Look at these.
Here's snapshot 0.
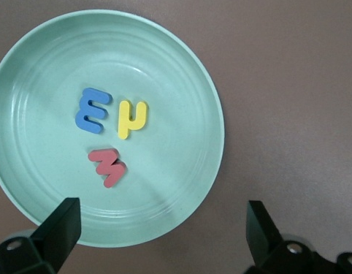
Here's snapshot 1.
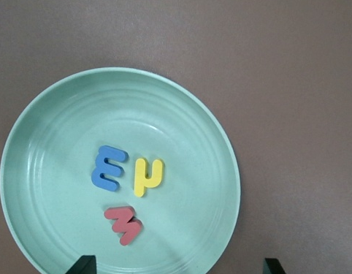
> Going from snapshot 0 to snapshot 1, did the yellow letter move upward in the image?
no
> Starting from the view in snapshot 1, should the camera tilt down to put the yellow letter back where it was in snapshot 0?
yes
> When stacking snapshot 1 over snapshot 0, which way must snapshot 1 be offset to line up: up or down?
up
